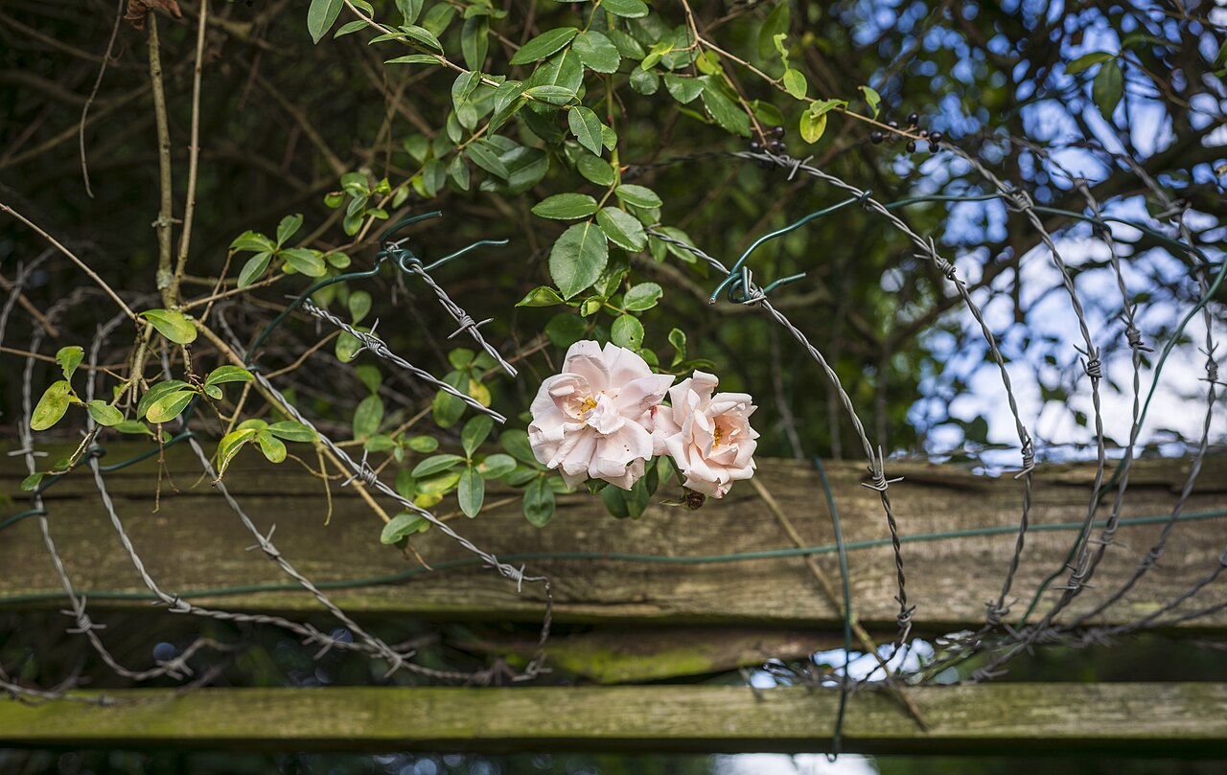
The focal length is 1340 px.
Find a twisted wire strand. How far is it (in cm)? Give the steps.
Location: (394, 358)
Edge pixels: (303, 302), (504, 421)
Size in the image = √((504 − 303)² + (421 − 302)²) = 234 px
Actual size ≈ 12.5 cm
Distance = focal length × actual size ÷ size in the image = 1340 × 12.5 ÷ 234 = 71.6 cm
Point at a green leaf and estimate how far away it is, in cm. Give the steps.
Location: (578, 258)
Edge pixels: (562, 296), (594, 223)
Size in the image = √((594 − 562)² + (296 − 223)²) = 80 px
Actual size ≈ 4.2 cm
Distance = focal length × actual size ÷ size in the image = 1340 × 4.2 ÷ 80 = 70.3 cm
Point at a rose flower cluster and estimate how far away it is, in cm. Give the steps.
Location: (639, 421)
Edge pixels: (534, 402), (757, 444)
Size in the image = √((757 − 534)² + (444 − 402)²) = 227 px
Actual size ≈ 11.2 cm
Distance = focal length × actual size ÷ size in the image = 1340 × 11.2 ÷ 227 = 66.1 cm
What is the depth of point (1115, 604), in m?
0.892
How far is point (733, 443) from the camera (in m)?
0.669
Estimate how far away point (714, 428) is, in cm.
66.9
